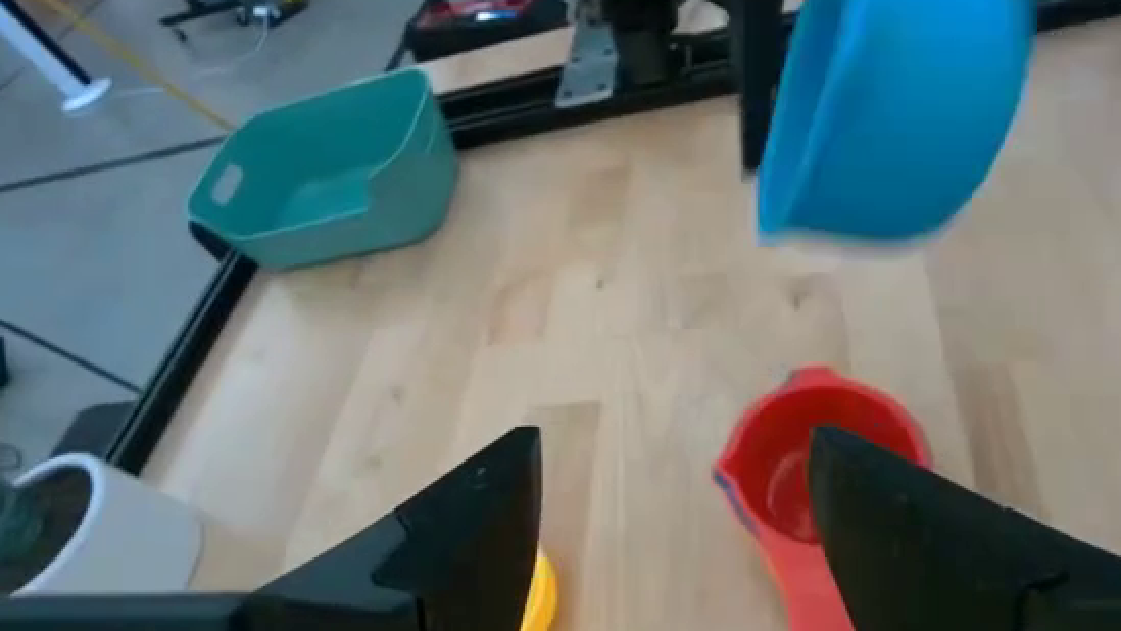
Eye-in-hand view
the basket at (323, 186) span across:
21.2 cm
distance between the basket at (323, 186) and the red cup at (760, 472):
52.0 cm
distant one of the basket at (323, 186), the red cup:
the basket
